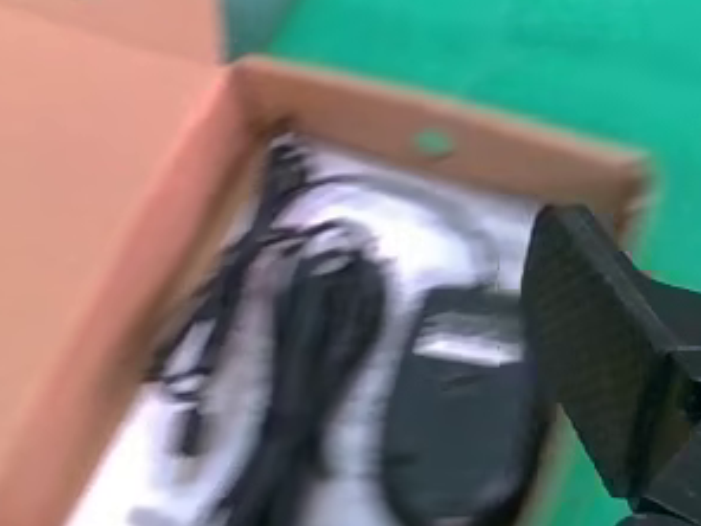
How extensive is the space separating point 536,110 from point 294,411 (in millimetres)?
168

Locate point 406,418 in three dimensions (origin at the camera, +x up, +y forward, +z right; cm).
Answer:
(-5.3, 37.5, 1.7)

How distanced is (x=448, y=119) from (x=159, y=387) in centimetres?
16.0

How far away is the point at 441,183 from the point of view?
44.7 centimetres

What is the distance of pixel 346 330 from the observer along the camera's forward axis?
0.415 meters

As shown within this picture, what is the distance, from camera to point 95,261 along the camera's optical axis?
40.5 cm

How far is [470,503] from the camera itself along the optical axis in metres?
0.355

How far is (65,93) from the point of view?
0.447 m

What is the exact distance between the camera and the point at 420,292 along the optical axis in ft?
1.395

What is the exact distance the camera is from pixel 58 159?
0.431 m

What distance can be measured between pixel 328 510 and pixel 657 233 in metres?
0.166

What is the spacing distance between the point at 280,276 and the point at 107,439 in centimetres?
9.8

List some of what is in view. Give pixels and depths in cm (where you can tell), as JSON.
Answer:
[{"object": "mouse", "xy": [462, 418], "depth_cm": 37.1}, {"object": "cable", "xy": [299, 349]}]

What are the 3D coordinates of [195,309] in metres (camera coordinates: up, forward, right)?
(-0.020, 0.435, -0.066)

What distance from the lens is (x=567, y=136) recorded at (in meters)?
0.409
